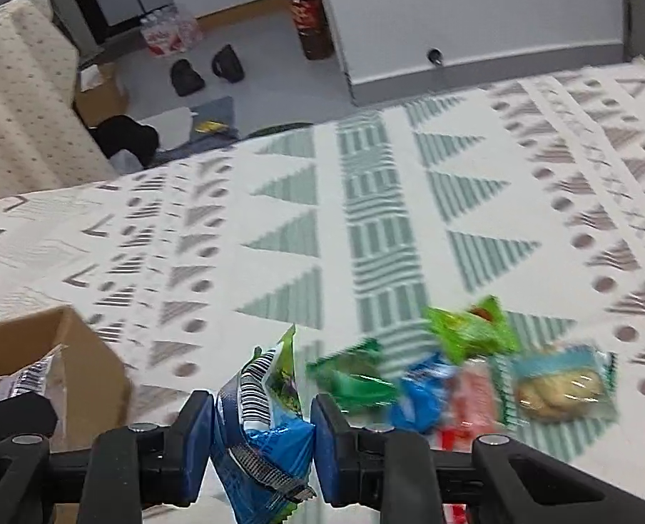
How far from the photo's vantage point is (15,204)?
713 millimetres

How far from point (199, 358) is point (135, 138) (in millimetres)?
1404

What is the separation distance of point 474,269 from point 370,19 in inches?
48.66

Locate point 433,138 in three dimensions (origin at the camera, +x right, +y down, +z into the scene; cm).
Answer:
(12.0, -13.2, 55.1)

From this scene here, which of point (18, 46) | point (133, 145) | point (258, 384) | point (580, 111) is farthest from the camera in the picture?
point (133, 145)

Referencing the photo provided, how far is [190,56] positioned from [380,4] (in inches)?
48.48

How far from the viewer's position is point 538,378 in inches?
12.12

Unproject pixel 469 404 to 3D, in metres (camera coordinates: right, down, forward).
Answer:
(0.091, 0.085, 0.307)

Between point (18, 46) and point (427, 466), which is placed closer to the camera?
point (427, 466)

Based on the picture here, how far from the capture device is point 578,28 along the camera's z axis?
1.41 metres

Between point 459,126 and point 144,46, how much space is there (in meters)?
2.62

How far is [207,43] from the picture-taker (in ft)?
7.78

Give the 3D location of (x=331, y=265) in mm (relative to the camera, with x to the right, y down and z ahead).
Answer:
(8, 3, 459)

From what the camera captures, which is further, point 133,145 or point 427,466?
point 133,145

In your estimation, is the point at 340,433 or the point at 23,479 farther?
the point at 340,433

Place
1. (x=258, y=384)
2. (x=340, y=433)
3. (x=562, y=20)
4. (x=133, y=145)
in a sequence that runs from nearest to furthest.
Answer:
1. (x=340, y=433)
2. (x=258, y=384)
3. (x=562, y=20)
4. (x=133, y=145)

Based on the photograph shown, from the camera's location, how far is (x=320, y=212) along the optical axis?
51.5cm

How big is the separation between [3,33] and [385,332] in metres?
0.84

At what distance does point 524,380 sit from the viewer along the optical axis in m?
0.31

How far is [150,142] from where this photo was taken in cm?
166.9

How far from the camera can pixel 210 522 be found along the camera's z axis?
0.30 meters

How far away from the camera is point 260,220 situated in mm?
528

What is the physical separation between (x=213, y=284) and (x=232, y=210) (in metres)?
0.11
